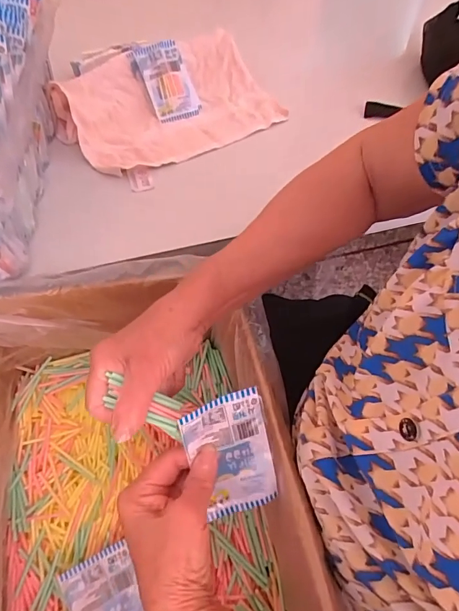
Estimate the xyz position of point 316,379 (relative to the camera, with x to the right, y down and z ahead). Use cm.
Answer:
(7.2, 6.5, 33.5)

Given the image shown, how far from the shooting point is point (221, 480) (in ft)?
1.026

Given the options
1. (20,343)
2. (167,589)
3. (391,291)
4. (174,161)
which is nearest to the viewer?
(167,589)

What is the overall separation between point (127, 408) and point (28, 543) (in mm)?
232

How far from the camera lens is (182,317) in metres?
0.308

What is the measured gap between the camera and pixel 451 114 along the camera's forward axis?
0.271 metres

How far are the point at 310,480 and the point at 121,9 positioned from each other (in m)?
1.507

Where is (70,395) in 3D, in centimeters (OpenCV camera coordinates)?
(-19.3, 11.1, 46.0)

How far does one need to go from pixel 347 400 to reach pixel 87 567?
0.293 metres

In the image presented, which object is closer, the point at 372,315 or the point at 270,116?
the point at 372,315

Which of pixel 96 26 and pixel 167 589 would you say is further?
pixel 96 26

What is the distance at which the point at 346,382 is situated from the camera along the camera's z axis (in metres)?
0.326

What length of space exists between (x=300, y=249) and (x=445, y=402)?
0.169m

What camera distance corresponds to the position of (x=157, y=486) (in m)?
0.276

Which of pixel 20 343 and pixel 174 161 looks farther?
pixel 174 161

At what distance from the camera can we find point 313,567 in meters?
0.274

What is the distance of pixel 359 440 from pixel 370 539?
62mm

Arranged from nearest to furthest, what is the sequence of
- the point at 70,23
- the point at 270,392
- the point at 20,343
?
1. the point at 270,392
2. the point at 20,343
3. the point at 70,23

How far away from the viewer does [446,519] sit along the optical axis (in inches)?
8.18

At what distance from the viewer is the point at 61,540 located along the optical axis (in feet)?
1.261

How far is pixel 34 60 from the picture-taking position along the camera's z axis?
48.7 centimetres

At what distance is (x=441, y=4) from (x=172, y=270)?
1.660 metres

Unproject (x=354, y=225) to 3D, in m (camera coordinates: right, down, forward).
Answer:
(0.107, -0.067, 0.357)
